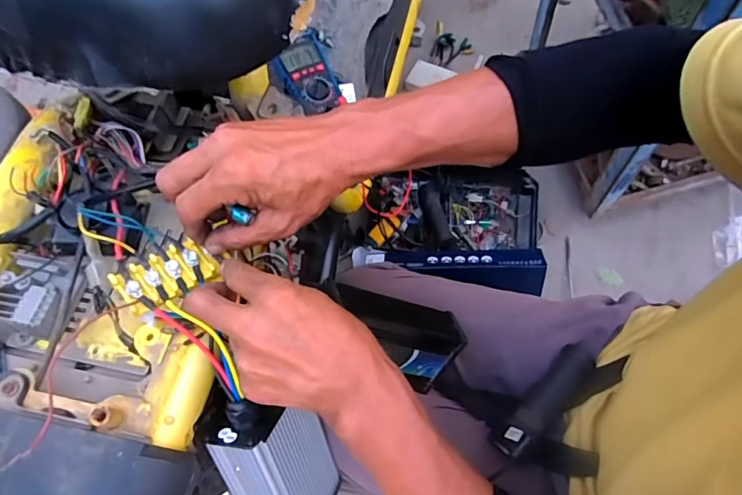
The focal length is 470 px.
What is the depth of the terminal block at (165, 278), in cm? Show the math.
Endpoints: (121, 301), (206, 251)
Real span ≈ 7.7 cm
Apparent span = √((206 − 121)² + (301 − 251)²) = 99 px
Depth = focal length × real span ÷ apparent span = 470 × 7.7 ÷ 99 = 36.6 cm
